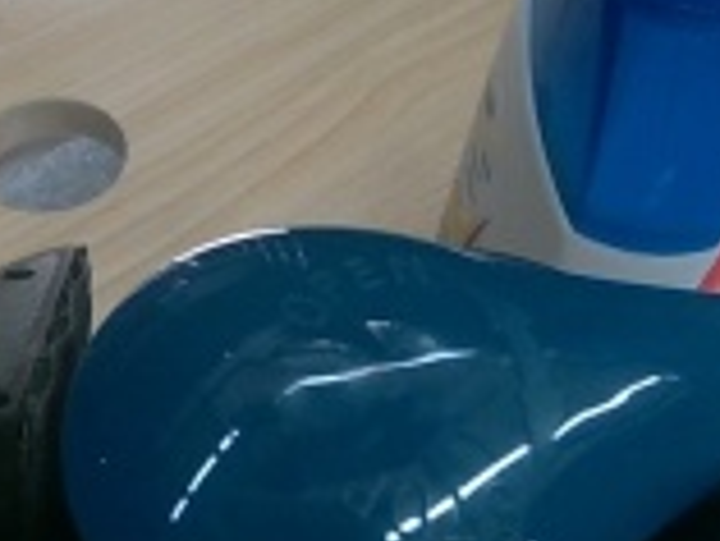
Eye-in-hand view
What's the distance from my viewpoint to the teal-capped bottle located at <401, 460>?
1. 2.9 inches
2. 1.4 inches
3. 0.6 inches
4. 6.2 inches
1.

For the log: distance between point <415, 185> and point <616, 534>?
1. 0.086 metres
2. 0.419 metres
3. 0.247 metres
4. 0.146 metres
3.

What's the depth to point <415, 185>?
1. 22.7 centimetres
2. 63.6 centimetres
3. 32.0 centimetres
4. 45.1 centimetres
3.

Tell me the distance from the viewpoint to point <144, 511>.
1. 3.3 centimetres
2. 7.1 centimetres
2.

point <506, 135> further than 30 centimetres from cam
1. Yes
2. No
2.

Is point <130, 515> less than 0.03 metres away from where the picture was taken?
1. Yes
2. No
2.

